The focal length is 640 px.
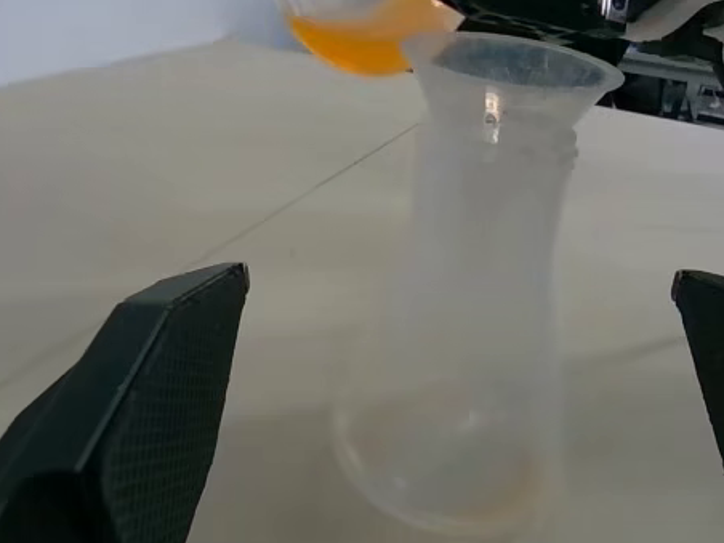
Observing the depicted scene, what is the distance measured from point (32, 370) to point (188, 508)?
225 mm

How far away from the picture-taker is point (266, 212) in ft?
1.374

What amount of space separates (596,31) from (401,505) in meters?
0.174

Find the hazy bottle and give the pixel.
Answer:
[466,341]

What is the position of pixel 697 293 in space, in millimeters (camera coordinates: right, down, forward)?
(51, 3, 92)

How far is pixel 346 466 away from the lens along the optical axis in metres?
0.227

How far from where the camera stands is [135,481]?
0.215 ft

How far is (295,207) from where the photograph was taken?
1.405 feet

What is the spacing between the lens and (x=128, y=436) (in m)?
0.064

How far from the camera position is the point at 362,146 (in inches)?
21.65

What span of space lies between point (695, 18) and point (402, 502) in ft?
0.672

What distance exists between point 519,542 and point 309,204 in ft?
0.916

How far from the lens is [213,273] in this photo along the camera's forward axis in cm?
9.3

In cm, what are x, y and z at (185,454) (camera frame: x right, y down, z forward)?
(-2.1, 2.1, 7.7)

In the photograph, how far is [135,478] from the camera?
6.6cm
